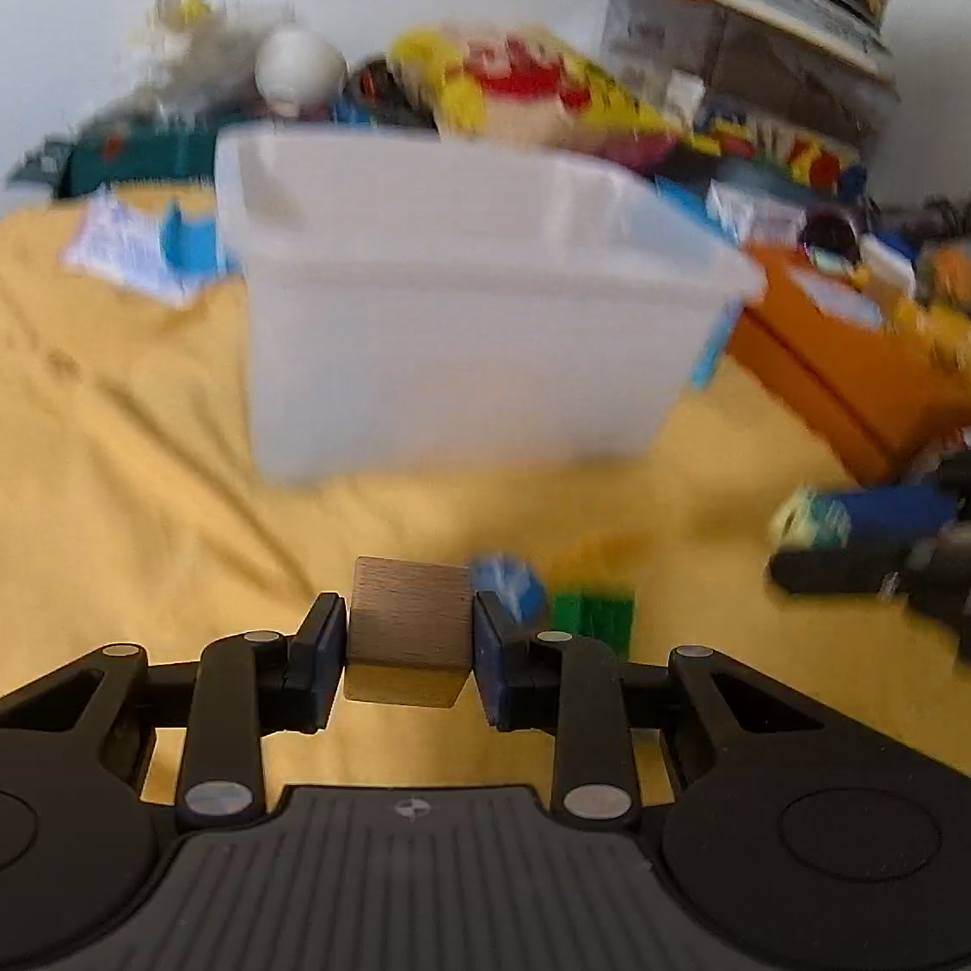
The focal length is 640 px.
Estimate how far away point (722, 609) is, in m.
0.29
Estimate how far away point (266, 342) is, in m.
0.26
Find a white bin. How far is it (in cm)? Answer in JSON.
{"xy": [467, 335], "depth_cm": 27.4}
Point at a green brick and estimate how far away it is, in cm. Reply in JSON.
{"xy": [592, 611], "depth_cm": 25.6}
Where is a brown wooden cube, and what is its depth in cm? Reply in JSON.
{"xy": [407, 615], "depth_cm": 14.2}
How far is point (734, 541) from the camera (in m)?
0.33
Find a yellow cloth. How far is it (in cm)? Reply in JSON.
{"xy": [63, 499], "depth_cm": 27.4}
